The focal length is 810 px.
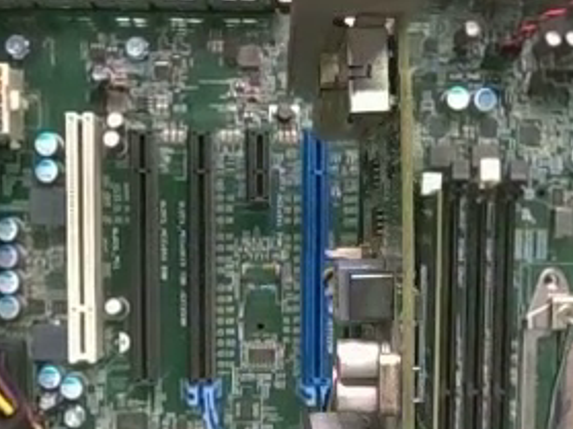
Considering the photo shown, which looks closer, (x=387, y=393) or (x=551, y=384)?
(x=387, y=393)

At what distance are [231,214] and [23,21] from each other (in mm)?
99

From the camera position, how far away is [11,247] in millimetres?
284

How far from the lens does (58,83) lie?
293 mm

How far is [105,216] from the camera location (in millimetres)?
291

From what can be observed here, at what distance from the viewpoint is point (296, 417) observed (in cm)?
29.2

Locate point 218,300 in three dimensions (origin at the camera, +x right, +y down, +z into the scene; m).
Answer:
(-0.024, 0.032, 0.292)

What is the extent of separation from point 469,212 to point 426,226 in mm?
18

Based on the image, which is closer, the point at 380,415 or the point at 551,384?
the point at 380,415

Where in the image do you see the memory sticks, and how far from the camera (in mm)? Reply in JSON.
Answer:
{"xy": [465, 352], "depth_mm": 293}

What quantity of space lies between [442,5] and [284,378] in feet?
0.478

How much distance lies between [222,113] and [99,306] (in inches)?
3.20

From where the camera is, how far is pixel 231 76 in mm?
295

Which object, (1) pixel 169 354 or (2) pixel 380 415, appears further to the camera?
(1) pixel 169 354

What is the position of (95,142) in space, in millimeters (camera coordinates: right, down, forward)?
(-65, -24, 280)

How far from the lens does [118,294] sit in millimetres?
290

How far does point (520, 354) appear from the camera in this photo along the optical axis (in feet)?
0.966

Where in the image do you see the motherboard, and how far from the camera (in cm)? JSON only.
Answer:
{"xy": [241, 103], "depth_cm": 29.5}

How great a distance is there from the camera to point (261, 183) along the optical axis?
289 mm
